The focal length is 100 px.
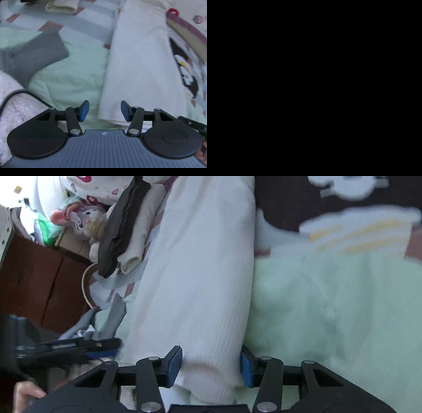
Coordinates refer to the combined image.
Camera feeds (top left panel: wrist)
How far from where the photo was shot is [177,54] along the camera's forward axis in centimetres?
35.9

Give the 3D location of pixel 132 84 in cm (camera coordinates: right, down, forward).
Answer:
(6.2, 0.1, 20.5)

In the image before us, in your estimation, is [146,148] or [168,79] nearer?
[146,148]

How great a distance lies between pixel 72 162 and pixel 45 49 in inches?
8.66

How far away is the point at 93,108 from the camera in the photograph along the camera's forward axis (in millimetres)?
190

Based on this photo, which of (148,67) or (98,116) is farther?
(148,67)

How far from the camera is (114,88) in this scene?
191 mm

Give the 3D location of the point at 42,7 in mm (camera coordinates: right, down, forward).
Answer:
(-243, -300, 248)

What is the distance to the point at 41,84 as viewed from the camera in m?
0.18

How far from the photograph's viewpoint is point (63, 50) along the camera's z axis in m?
0.20

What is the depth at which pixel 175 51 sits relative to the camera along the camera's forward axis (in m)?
0.36

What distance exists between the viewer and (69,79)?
190mm

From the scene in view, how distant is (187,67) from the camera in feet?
1.18

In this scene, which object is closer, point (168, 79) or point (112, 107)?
point (112, 107)

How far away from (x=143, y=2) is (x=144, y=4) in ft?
0.06

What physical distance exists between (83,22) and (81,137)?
31.7 centimetres

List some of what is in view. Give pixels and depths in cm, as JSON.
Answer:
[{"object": "green blanket", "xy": [71, 78], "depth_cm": 19.1}, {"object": "long folded white garment", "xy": [141, 66], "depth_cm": 22.9}]

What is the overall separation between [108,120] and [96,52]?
15.2 cm
